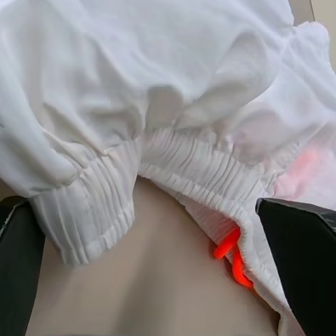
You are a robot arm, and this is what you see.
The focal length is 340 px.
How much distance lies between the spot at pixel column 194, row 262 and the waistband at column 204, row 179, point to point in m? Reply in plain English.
That's roughly 0.049 meters.
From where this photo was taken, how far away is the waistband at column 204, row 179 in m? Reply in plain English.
It's about 0.139 meters away.
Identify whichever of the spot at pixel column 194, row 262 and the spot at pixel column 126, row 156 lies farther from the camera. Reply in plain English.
the spot at pixel column 194, row 262
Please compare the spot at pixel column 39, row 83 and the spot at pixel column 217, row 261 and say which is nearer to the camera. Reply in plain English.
That's the spot at pixel column 39, row 83.
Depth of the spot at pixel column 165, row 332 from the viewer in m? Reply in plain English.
Around 0.140 meters.
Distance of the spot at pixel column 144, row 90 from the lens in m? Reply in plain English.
Looks like 0.091 meters.
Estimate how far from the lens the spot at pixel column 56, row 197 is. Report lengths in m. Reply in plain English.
Roughly 0.077 meters from the viewpoint.
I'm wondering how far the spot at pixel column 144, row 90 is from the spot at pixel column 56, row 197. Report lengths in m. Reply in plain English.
Roughly 0.037 meters.
